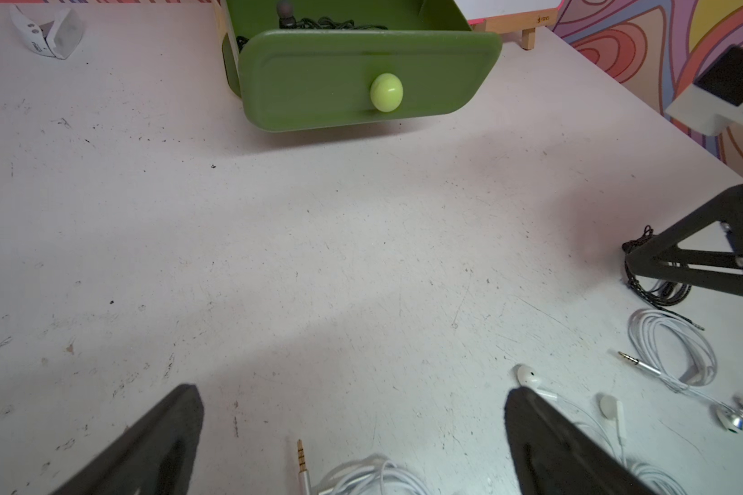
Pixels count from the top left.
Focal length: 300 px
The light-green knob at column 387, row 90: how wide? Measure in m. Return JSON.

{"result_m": 0.02}

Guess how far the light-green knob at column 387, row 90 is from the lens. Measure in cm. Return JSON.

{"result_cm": 21}

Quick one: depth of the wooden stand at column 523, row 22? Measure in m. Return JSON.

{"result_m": 0.48}

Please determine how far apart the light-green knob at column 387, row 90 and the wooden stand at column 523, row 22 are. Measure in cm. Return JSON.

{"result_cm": 41}

